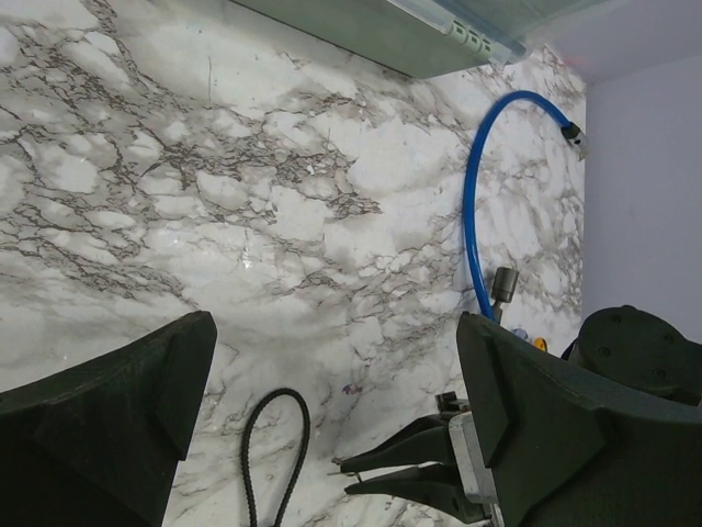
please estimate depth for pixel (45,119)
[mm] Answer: 235 millimeters
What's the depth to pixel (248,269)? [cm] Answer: 32.2 centimeters
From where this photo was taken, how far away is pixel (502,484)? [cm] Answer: 11.1 centimeters
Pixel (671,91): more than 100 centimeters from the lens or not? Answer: No
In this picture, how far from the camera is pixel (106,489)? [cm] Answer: 8.7 centimeters
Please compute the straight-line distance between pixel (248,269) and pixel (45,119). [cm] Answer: 15.1 centimeters
